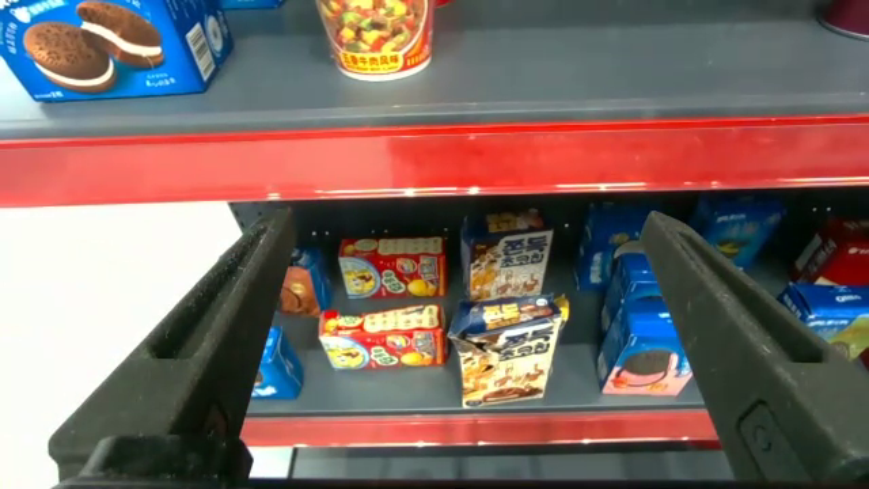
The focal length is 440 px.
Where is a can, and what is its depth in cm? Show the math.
Pixel: (378, 29)
Opposite edges: (330, 40), (431, 40)
Size in pixels = 431 - 330 = 101 px
True size: about 6.4 cm
Depth = focal length * true size / size in pixels = 440 * 6.4 / 101 = 27.9 cm
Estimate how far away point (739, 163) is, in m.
0.263
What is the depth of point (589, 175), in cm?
26.5
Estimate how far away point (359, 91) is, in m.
0.278
